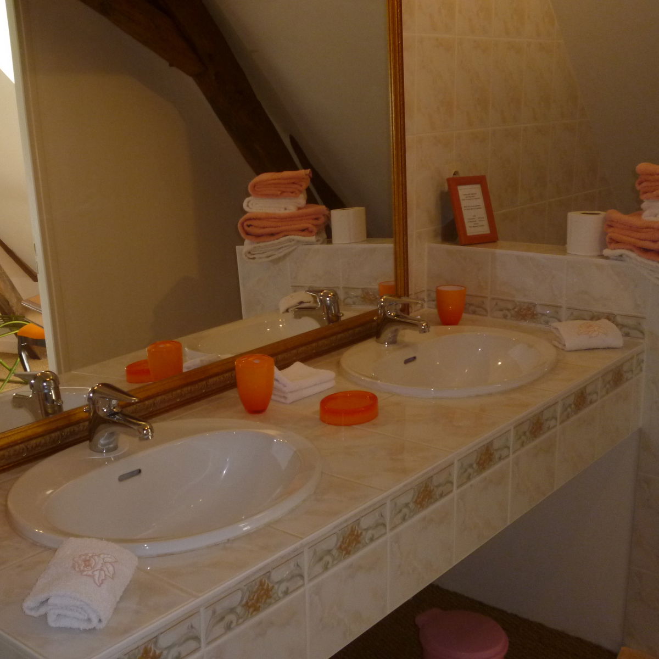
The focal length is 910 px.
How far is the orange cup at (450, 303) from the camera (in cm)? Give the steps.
Edges: (450, 284), (450, 325)
Actual size ≈ 10.6 cm
Size in the image = 325 − 284 = 41 px
Distance from the camera = focal length × actual size / size in the image = 910 × 10.6 / 41 = 235.3 cm
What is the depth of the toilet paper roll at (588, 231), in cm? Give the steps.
Edges: (586, 210), (586, 256)
Actual size ≈ 11.4 cm
Size in the image = 256 − 210 = 46 px
Distance from the camera = focal length × actual size / size in the image = 910 × 11.4 / 46 = 225.5 cm
